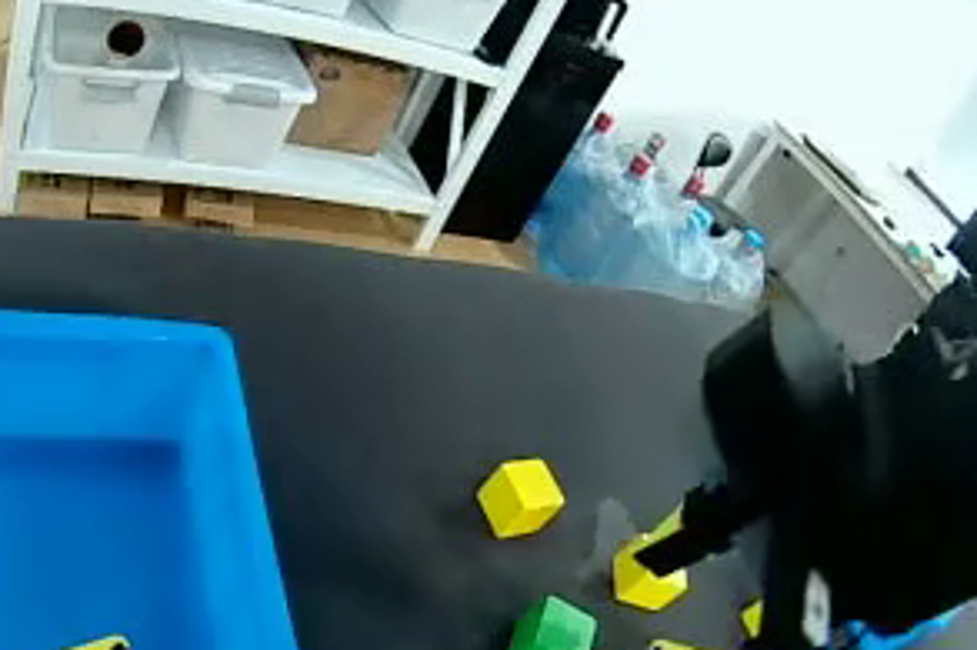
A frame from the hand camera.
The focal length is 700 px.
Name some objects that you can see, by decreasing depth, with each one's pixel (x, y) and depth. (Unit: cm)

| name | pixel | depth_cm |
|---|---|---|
| plastic water bottle | [591, 158] | 190.1 |
| white metal shelf | [388, 181] | 177.3 |
| black speaker | [565, 85] | 170.6 |
| cardboard box | [361, 98] | 164.9 |
| cardboard box | [201, 205] | 159.5 |
| cardboard box | [108, 198] | 148.6 |
| cardboard box | [58, 198] | 142.5 |
| clear plastic storage bin | [235, 101] | 142.1 |
| clear plastic storage bin | [91, 98] | 129.8 |
| yellow cube | [635, 585] | 36.7 |
| yellow cube | [518, 498] | 36.1 |

